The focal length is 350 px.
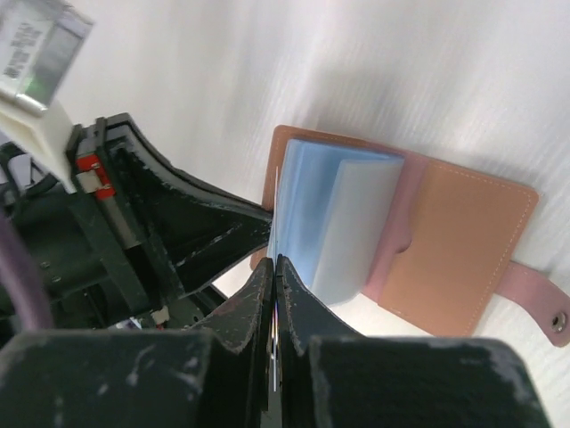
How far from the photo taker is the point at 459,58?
19.1cm

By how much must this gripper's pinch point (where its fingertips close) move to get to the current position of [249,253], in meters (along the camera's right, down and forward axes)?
(-0.019, 0.004, 0.080)

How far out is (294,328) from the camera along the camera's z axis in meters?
0.077

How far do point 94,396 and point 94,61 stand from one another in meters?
0.459

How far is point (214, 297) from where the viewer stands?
1.153ft

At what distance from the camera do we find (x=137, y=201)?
170mm

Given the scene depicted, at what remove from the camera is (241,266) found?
32.0 centimetres

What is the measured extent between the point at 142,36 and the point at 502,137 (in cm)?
33.0

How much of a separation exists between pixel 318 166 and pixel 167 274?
0.104 m

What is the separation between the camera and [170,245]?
19.3 cm

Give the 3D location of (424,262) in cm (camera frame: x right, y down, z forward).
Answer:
(8.8, 2.9, 22.1)

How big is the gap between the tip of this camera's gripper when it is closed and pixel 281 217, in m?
0.067

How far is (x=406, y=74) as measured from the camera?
208 millimetres

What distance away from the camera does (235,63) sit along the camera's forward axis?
281 millimetres

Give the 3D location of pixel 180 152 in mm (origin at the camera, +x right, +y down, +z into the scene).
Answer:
(-102, -63, 339)

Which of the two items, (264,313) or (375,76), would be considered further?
(375,76)

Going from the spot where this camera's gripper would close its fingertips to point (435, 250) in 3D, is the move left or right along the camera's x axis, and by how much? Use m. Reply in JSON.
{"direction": "right", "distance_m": 0.098}

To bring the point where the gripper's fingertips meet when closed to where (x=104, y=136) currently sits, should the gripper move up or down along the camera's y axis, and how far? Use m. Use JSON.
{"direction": "up", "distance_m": 0.058}

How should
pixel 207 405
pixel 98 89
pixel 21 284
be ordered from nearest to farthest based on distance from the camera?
pixel 207 405
pixel 21 284
pixel 98 89

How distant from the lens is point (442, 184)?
20.8 centimetres

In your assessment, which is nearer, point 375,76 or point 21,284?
point 21,284

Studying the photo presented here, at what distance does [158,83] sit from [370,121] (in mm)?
222

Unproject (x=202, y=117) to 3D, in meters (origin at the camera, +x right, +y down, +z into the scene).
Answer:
(-0.074, -0.090, 0.313)

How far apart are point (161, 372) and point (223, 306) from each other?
63 millimetres

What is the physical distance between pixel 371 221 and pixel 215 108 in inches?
6.70

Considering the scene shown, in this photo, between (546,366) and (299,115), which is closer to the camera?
(546,366)

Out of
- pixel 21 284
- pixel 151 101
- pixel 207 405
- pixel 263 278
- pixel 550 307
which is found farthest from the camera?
pixel 151 101
